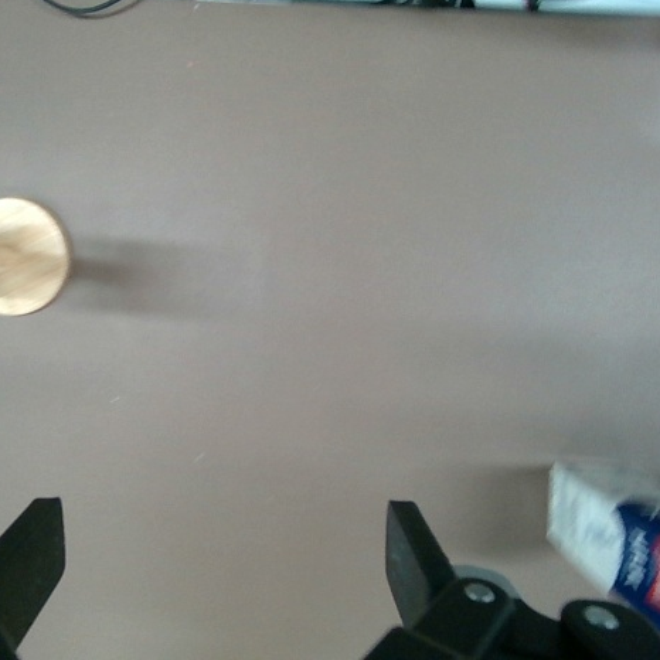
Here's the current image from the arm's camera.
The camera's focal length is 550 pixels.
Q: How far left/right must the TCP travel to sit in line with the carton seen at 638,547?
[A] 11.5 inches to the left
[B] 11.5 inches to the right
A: B
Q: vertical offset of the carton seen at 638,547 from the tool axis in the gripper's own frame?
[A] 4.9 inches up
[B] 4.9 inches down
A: B
